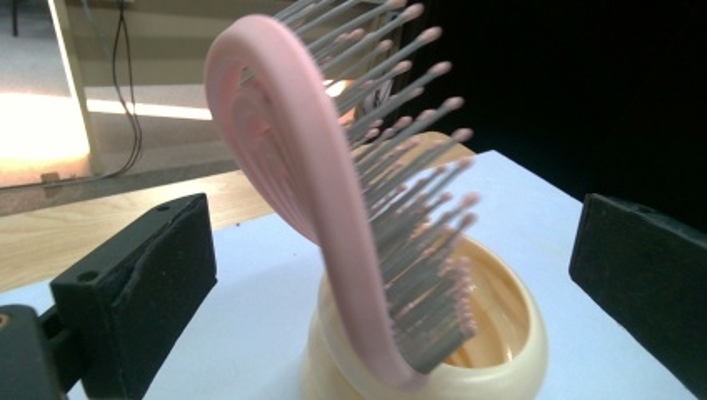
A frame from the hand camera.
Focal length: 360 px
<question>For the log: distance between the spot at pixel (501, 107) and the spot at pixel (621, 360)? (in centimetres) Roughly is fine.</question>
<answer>100cm</answer>
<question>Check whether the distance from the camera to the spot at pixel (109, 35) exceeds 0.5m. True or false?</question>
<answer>true</answer>
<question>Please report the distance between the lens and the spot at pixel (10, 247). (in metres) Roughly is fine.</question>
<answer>0.26m</answer>
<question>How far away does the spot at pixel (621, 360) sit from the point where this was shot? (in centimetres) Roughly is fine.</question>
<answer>27cm</answer>
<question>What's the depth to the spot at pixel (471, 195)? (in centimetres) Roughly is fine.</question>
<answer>39cm</answer>
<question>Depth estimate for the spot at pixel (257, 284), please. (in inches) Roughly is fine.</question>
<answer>10in</answer>
